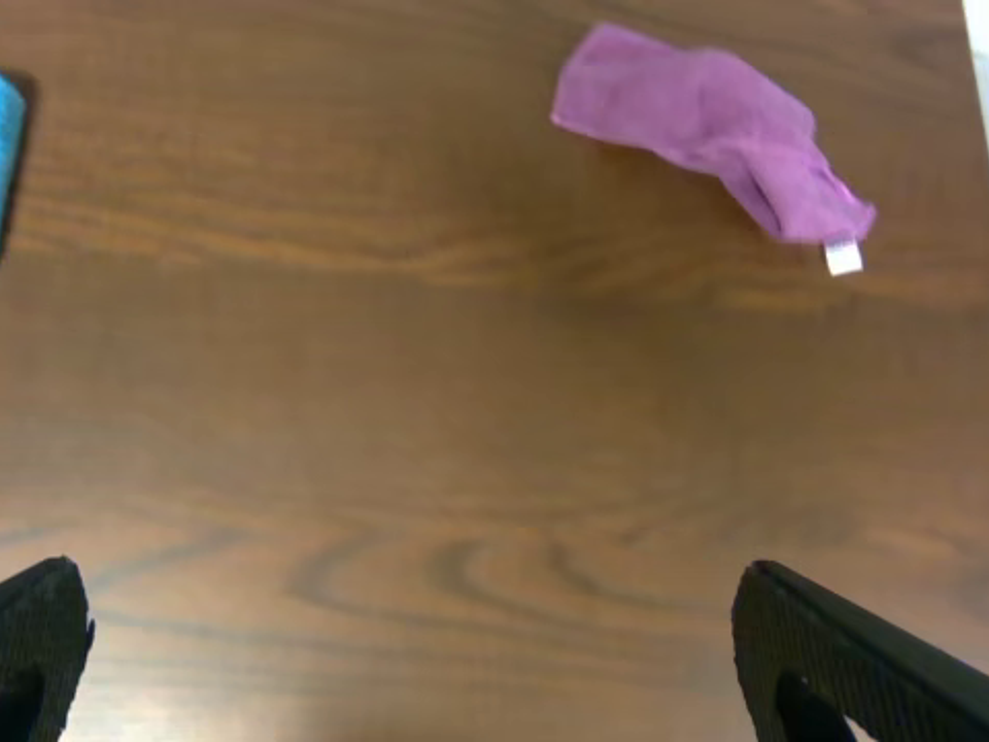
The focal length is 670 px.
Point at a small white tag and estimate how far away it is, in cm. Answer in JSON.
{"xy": [843, 250], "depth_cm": 51.0}
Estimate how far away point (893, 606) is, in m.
0.47
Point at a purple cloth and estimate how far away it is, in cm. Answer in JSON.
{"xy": [674, 102], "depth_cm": 49.7}
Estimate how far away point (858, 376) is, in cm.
51.1
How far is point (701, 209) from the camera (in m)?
0.52
